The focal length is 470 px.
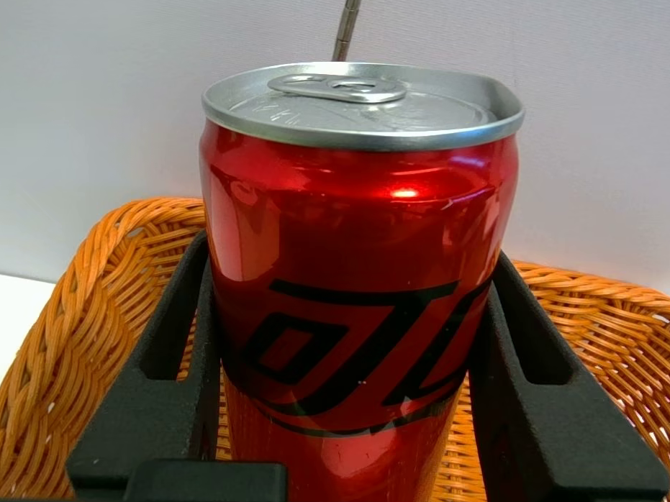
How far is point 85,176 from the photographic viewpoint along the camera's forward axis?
0.687ft

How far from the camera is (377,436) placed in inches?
3.85

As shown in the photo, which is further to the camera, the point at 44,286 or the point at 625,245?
the point at 44,286

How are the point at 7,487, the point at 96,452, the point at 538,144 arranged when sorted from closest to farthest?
1. the point at 96,452
2. the point at 7,487
3. the point at 538,144

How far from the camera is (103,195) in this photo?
0.22m

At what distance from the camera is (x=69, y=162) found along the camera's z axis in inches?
8.03

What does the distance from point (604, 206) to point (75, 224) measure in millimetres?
257

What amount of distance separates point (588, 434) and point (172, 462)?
0.06 meters

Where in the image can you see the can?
(360, 275)

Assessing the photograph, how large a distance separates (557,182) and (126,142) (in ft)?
0.62

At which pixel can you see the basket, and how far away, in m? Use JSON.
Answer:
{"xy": [48, 368], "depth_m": 0.149}

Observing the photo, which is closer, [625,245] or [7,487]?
[7,487]

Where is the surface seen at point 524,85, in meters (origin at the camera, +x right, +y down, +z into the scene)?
(0.070, -0.061, 0.179)

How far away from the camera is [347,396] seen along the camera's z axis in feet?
0.30

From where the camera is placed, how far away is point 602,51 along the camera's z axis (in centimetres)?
17.0

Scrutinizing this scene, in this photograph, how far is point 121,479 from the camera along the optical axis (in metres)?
0.06

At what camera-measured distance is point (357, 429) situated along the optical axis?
0.314 feet

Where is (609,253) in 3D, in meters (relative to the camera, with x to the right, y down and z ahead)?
(0.136, 0.001, 0.243)

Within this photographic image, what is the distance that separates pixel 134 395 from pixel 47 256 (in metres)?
0.22
